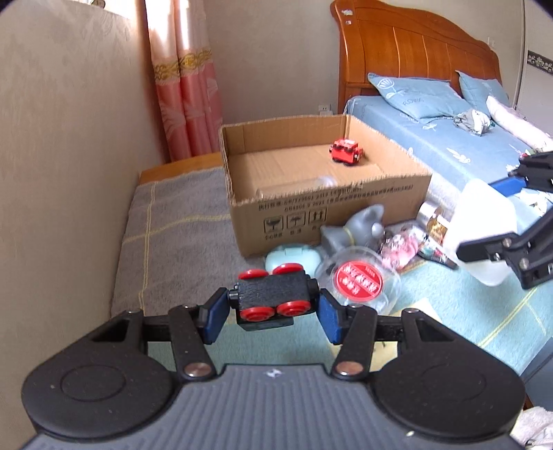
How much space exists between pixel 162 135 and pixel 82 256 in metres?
0.651

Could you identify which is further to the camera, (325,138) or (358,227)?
(325,138)

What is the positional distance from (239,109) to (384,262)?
133.8cm

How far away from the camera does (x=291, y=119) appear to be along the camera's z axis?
437 mm

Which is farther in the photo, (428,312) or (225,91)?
(225,91)

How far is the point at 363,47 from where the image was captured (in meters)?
1.066

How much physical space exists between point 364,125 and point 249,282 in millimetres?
384

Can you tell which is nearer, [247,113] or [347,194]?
[347,194]

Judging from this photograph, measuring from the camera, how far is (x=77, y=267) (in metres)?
0.200

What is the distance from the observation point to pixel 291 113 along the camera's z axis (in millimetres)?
1416

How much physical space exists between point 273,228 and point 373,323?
0.621 ft

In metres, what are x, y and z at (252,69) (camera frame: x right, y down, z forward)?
(-0.115, -0.876, 1.182)

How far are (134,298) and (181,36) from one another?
2.127ft

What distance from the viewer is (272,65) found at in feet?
3.910

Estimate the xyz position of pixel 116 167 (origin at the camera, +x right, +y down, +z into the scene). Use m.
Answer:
(-0.252, -0.105, 0.349)

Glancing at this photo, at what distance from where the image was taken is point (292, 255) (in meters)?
0.265

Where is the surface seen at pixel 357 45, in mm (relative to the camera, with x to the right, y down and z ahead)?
(452, -1004, 1056)

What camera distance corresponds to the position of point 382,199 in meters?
0.279

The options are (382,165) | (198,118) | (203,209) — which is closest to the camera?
(203,209)

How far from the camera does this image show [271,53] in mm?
1142

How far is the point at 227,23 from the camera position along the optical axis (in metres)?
0.972

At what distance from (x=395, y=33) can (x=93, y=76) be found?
5.171 feet

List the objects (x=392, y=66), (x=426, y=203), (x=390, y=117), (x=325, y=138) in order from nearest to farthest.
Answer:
(x=426, y=203), (x=325, y=138), (x=390, y=117), (x=392, y=66)
